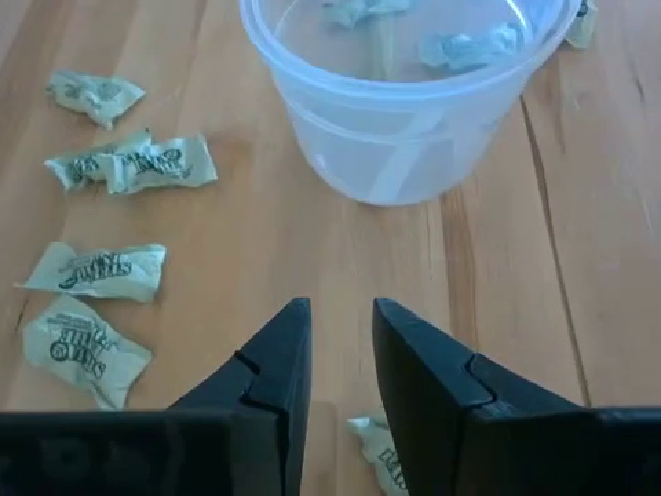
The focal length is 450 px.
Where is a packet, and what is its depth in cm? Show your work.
Location: (73, 345)
Edges: (65, 380), (103, 321)
Span in the image = sqrt((103 - 65)^2 + (380 - 321)^2) = 70 px
Physical span ≈ 2.7 cm
Distance = focal length * physical span / span in the image = 450 * 2.7 / 70 = 17.4 cm
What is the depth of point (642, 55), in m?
0.22
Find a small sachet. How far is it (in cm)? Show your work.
Location: (171, 163)
Edges: (107, 181), (210, 157)
Span in the image = sqrt((210 - 107)^2 + (181 - 157)^2) = 106 px
Physical span ≈ 4.9 cm
Distance = focal length * physical span / span in the image = 450 * 4.9 / 106 = 20.8 cm
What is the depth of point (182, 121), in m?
0.24
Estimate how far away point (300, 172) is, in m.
0.21
